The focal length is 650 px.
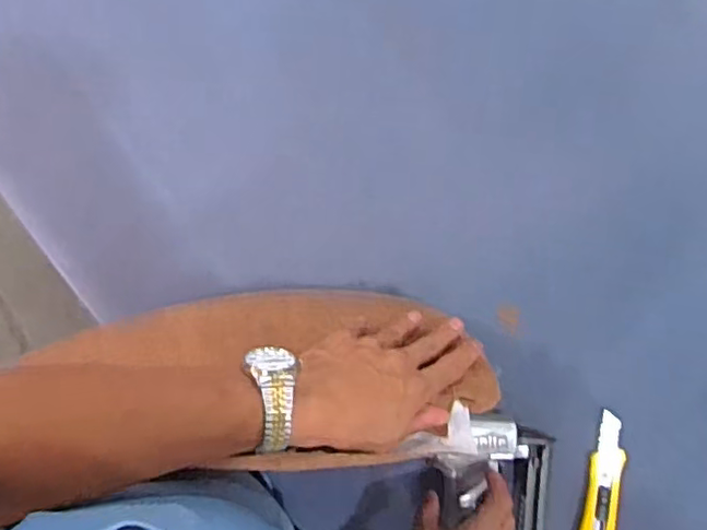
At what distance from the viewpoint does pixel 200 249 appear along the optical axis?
2.196ft

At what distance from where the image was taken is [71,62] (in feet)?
2.167

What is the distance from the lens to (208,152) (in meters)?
0.669

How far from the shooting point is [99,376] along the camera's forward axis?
1.150ft

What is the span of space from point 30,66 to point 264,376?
45.8 centimetres

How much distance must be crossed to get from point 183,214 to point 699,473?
23.70 inches

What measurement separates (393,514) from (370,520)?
0.024 m

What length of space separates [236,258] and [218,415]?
305 millimetres

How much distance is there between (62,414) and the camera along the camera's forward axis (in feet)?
1.100

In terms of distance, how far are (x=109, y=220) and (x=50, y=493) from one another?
36.6 centimetres

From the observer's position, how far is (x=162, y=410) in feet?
1.222

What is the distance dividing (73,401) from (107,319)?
1.116 ft

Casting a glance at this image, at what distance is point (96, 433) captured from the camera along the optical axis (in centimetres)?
34.8

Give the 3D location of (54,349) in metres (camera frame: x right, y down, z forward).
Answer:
(-0.271, 0.074, 0.599)

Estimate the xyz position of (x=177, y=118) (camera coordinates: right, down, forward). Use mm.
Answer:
(-183, -154, 671)

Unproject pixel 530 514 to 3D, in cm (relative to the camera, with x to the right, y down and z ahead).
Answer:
(17.5, 24.3, 66.1)

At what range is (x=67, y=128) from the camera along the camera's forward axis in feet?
2.126

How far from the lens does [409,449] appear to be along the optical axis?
0.492 m
